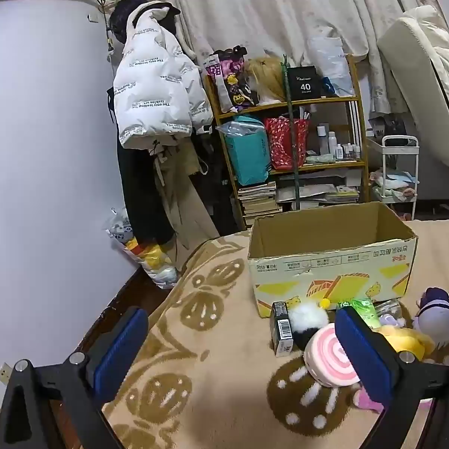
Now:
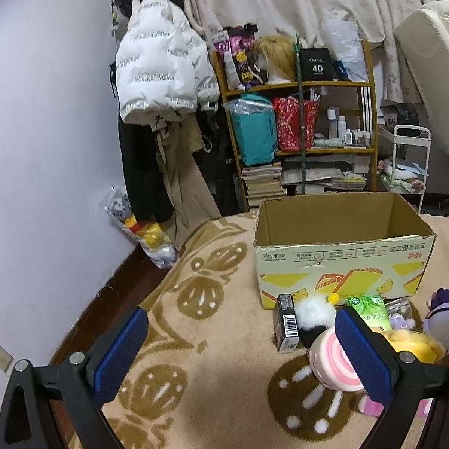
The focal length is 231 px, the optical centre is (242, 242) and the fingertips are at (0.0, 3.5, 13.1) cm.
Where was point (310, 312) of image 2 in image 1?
[303, 317]
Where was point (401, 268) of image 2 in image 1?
[387, 271]
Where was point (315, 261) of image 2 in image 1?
[304, 269]
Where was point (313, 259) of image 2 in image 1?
[302, 268]
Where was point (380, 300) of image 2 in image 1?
[370, 303]
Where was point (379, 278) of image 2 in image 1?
[367, 282]
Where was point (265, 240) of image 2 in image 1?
[259, 254]
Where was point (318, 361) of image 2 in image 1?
[312, 361]
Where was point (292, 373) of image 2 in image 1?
[289, 374]
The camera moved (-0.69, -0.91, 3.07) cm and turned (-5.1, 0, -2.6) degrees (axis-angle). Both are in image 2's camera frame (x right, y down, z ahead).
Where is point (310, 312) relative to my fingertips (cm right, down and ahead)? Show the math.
Same point in image 1: (303, 317)
Lens distortion: small
With the camera's turn undone = (303, 317) rotated by (5.1, 0, 2.6) degrees = (299, 297)
Shift in y = 297 - 312 = -15 px
Pixels from centre = 297 - 242 = 55 px
Depth = (focal length * move down - pixels from centre * move ahead) / shift = (231 * (-0.91) - 55 * 3.07) / (-15) = (-210.21 - 168.85) / (-15) = -379.06 / (-15) = 25.3 cm
Right of the camera ~ 8.0 cm
Down from the camera ~ 8.2 cm
From the fingertips = (right, down, depth) - fingertips = (8.0, 8.2, 25.3) - (0.0, 3.5, 13.1) = (8.0, 4.7, 12.2) cm
Between the fingers? no
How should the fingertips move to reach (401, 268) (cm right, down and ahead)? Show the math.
Same point in image 1: (387, 271)
Lens distortion: too large to triangulate
Estimated depth ~ 25.3 cm
Right of the camera ~ 21.2 cm
Down from the camera ~ 3.4 cm
From the fingertips = (right, down, depth) - fingertips = (21.2, 3.4, 25.3) - (0.0, 3.5, 13.1) = (21.2, -0.1, 12.2) cm
Between the fingers? no
